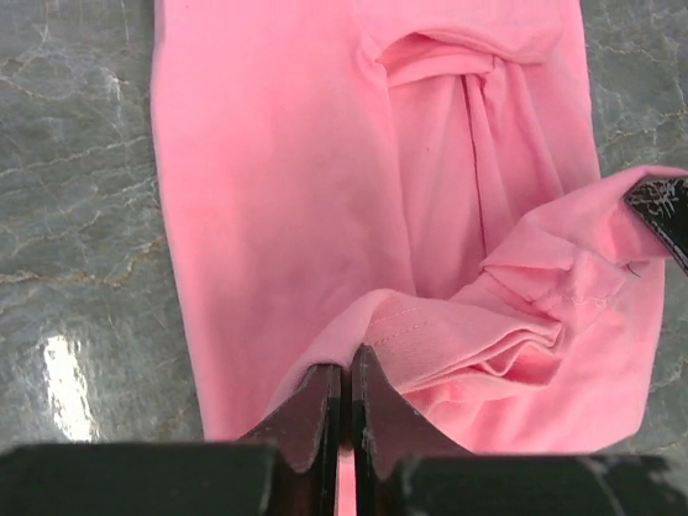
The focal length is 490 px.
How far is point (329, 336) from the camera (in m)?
0.144
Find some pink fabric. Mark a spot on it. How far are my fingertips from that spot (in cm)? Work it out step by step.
Where the fingertips would meet: pixel (348, 358), depth ≈ 14.9 cm
Pink fabric: pixel (378, 169), depth ≈ 22.3 cm
Forward = object depth - fingertip depth = 22.3 - 14.9 = 7.4 cm
Right of the fingertips ≈ 1.3 cm
Down from the fingertips ≈ -7.8 cm
Distance = √(forward² + right² + down²) = √(7.4² + 1.3² + (-7.8)²) = 10.8 cm
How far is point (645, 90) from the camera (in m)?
0.297
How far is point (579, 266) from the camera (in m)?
0.188
